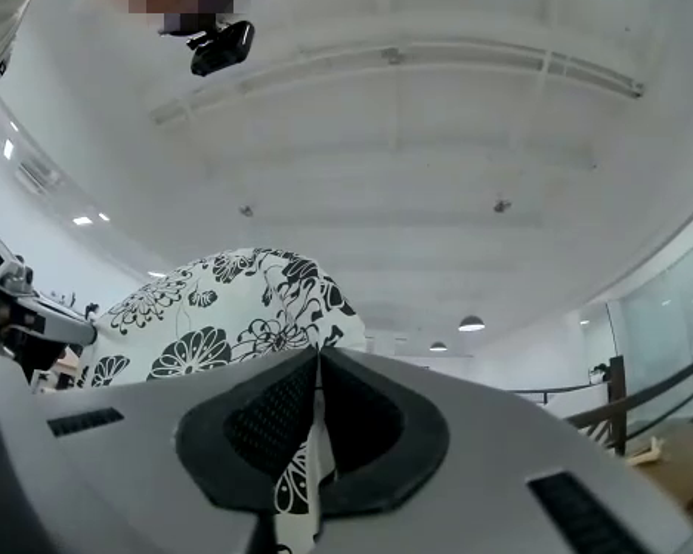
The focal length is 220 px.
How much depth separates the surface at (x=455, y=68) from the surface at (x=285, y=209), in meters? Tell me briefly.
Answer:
The surface at (x=285, y=209) sits 2.22 meters further back.
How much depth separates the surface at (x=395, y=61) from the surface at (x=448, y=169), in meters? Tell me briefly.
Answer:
The surface at (x=448, y=169) sits 1.17 meters further back.
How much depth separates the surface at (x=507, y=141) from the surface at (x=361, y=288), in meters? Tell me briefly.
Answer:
The surface at (x=361, y=288) sits 3.95 meters further back.
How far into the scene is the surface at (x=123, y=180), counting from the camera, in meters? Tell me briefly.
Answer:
Maybe 1.80 meters.
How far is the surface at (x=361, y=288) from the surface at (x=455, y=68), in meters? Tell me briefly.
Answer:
Estimated: 5.11 meters.
